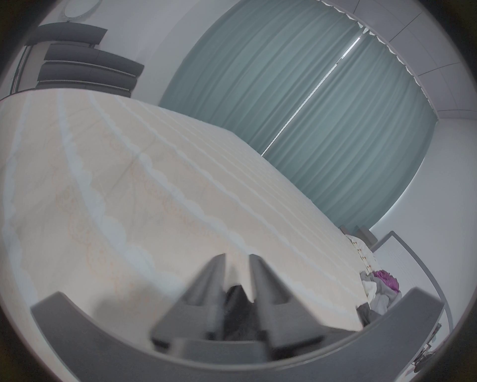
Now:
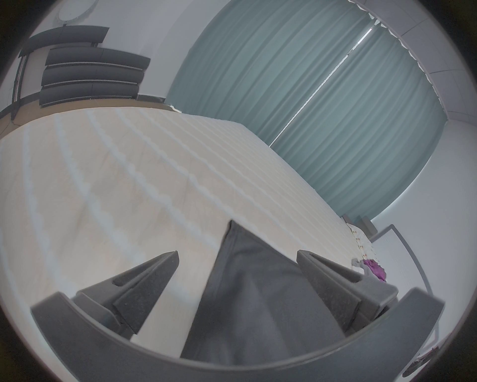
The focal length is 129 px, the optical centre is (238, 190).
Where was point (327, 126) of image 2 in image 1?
[320, 134]
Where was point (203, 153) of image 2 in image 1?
[175, 139]
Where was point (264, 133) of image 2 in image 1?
[256, 143]
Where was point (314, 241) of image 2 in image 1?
[322, 255]
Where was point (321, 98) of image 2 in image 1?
[313, 105]
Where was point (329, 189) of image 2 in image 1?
[325, 198]
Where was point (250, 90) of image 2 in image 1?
[242, 99]
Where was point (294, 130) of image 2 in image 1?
[287, 138]
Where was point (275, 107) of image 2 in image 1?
[267, 115]
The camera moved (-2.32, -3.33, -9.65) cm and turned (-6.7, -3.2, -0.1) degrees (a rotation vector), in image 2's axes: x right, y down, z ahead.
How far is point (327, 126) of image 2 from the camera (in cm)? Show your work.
Same point in image 1: (320, 134)
Lens distortion: too large to triangulate
Depth by eye ≈ 110.2 cm
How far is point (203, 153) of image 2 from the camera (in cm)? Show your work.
Same point in image 1: (175, 139)
Lens distortion: too large to triangulate
Depth by eye ≈ 32.9 cm
